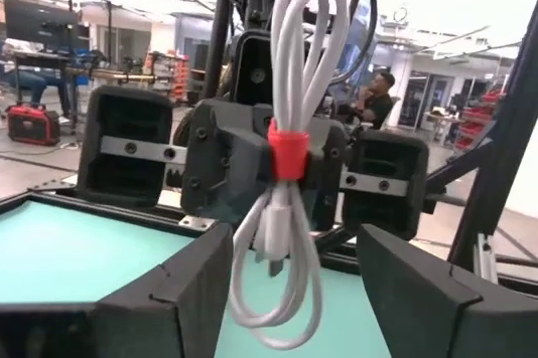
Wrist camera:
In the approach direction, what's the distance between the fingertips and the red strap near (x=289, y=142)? about 11 mm
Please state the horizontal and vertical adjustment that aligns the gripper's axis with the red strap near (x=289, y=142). left 3 mm, up 30 mm
